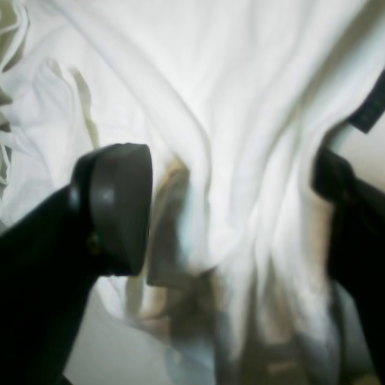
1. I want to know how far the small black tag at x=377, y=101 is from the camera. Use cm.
Roughly 8 centimeters from the viewpoint.
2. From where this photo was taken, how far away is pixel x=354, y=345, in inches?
Approximately 3 inches.
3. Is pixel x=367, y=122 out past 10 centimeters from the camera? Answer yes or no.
No
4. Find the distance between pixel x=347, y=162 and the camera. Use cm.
8 centimeters or so.
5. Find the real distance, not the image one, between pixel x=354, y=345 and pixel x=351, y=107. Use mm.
~69 millimeters
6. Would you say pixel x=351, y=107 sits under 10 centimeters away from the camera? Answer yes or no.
Yes
